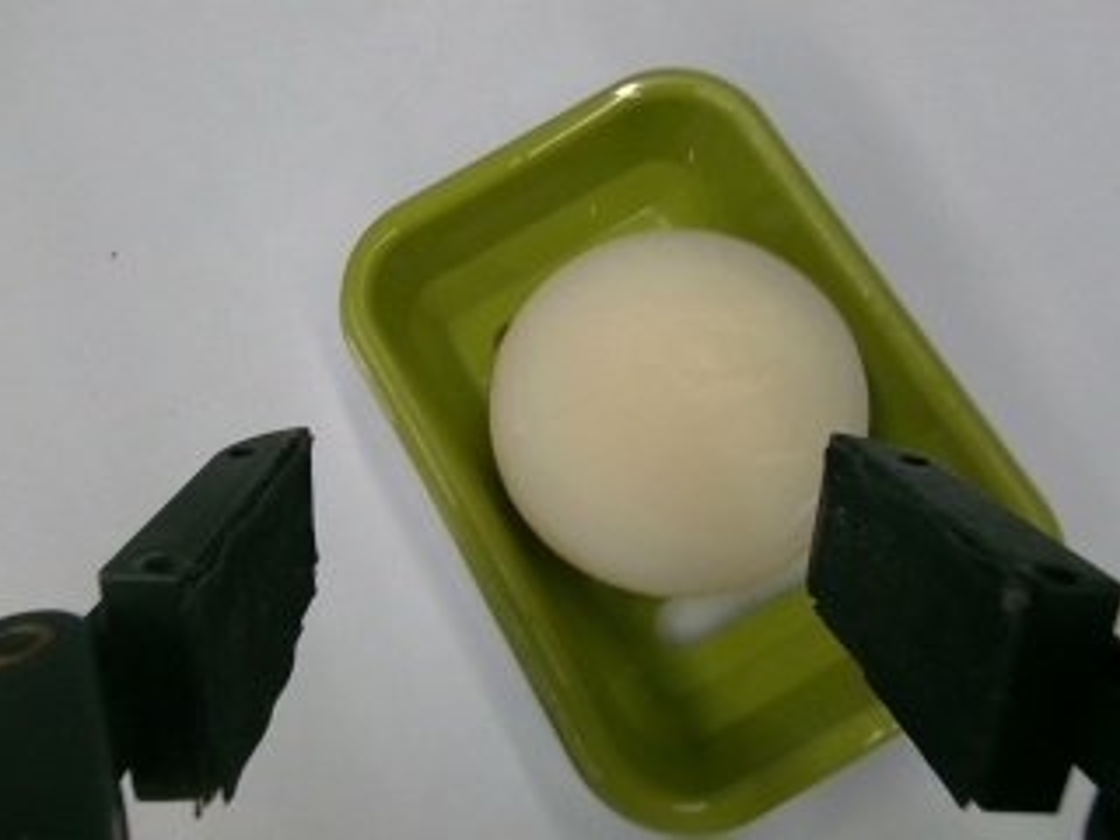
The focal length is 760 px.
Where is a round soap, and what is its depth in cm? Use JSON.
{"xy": [677, 411], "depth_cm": 12.8}
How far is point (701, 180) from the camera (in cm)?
16.2
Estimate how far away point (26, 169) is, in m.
0.200
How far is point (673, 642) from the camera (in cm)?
15.8
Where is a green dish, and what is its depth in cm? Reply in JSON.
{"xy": [449, 278], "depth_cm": 16.5}
